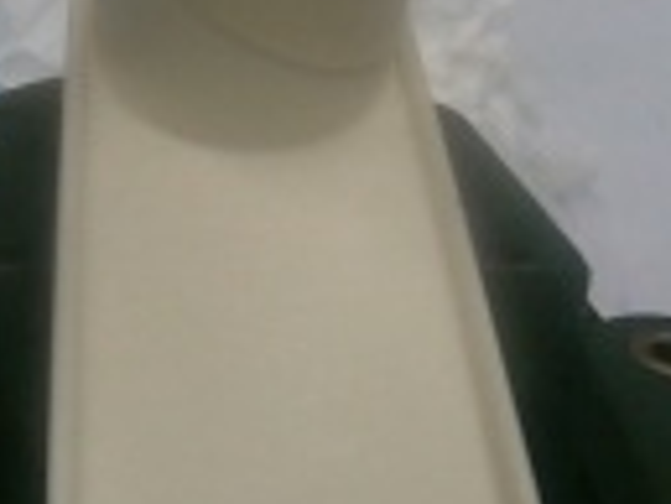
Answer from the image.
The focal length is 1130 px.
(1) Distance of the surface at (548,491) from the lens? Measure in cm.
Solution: 7.9
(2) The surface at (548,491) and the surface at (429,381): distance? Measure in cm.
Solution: 1.0
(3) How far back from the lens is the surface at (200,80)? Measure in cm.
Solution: 8.9
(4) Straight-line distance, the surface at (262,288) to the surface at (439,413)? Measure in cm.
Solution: 1.5
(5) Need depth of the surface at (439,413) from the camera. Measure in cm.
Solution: 7.7
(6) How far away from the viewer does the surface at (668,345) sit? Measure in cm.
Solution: 8.0
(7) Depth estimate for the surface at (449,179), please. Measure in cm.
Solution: 9.0
